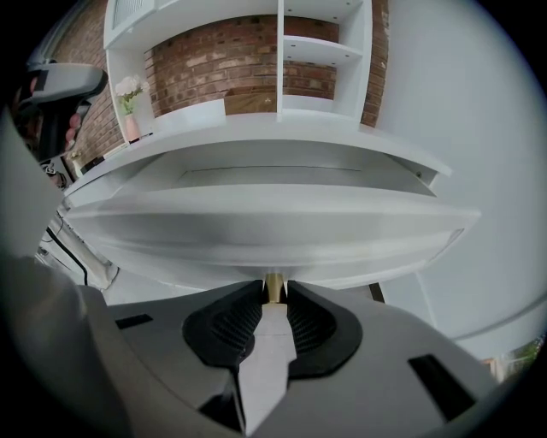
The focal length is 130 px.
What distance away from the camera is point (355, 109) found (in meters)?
0.33

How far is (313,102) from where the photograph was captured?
47.4cm

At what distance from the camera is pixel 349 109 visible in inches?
14.05

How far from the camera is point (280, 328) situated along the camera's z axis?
1.766 ft

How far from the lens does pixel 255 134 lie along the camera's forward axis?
0.11 meters

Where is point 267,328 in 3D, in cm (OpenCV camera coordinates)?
(-3.9, 56.1, 53.5)

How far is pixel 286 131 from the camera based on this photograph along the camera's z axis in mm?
110

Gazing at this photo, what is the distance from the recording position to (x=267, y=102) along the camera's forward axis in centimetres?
37.2

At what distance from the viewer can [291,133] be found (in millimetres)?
110

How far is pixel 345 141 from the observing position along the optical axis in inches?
4.42
